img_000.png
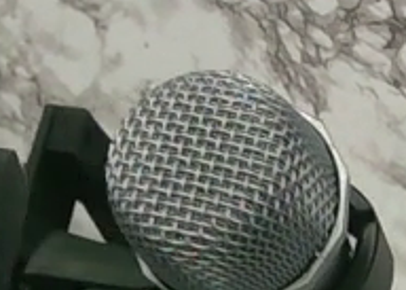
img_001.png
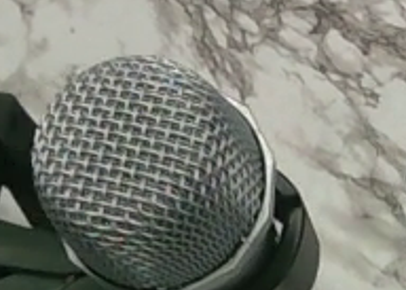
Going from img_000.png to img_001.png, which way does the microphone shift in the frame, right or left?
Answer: left
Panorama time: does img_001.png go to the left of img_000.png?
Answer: no
